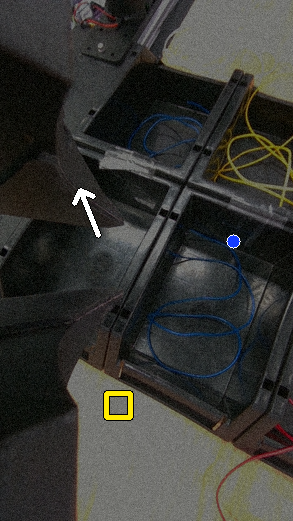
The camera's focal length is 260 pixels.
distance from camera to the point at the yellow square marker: 10.0 inches
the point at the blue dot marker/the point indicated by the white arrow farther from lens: the point at the blue dot marker
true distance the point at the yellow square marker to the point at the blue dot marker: 7.9 inches
